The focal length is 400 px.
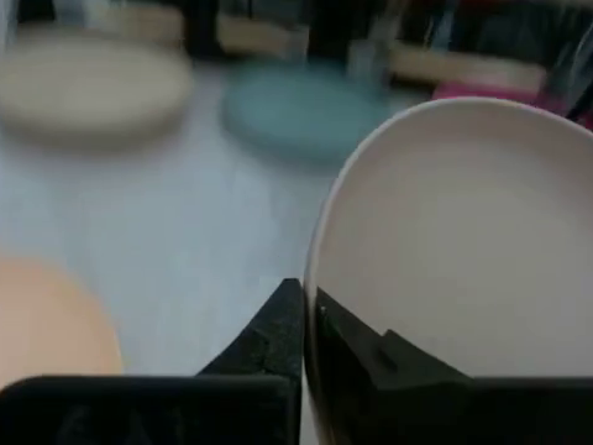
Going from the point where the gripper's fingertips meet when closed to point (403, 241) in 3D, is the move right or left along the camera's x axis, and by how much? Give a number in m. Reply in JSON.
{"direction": "right", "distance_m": 0.037}

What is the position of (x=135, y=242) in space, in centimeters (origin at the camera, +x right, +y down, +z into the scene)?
(-11.9, 1.5, 28.4)

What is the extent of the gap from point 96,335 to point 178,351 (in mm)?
50

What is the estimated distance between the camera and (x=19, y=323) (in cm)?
22.0

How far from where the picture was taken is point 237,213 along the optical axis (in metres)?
0.33

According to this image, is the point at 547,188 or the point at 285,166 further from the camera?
the point at 285,166

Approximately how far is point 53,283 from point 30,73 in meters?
0.28

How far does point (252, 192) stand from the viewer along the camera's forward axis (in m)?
0.35

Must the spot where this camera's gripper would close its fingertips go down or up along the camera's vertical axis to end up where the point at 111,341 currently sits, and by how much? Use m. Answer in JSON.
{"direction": "down", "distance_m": 0.051}

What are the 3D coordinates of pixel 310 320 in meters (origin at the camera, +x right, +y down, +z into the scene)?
(0.003, 0.022, 0.090)

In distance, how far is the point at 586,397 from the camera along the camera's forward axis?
0.04 meters

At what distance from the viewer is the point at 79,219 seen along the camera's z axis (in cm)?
29.1

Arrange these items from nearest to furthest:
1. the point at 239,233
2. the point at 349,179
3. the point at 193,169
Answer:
the point at 349,179 < the point at 239,233 < the point at 193,169

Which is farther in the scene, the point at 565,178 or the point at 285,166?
the point at 285,166

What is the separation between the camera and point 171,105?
0.40 metres

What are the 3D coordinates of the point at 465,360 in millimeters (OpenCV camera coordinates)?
(59, 49, 146)

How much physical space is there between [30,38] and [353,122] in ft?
1.30

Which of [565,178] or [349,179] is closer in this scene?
[349,179]

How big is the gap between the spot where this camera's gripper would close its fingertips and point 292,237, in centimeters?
20.8

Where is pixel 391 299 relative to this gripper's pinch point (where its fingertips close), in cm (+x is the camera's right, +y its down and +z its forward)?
(3.2, 0.8, 3.3)

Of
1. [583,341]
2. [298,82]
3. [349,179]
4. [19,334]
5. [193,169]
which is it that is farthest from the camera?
[298,82]

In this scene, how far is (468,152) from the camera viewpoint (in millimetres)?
163

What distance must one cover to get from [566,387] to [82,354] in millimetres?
237

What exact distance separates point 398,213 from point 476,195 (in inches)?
1.44

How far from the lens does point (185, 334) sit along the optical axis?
238 mm

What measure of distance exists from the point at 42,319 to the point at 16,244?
72 mm

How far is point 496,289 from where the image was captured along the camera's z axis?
15.7 cm
